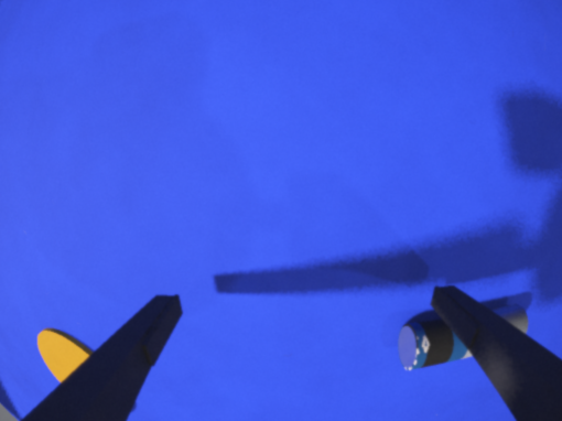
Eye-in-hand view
Out of the spot at (x=212, y=345) and the battery at (x=442, y=341), closest to the camera is the battery at (x=442, y=341).
In camera coordinates, the spot at (x=60, y=55) has a depth of 7.8 cm.
The spot at (x=254, y=177) appears at a camera distance of 9.0 cm.
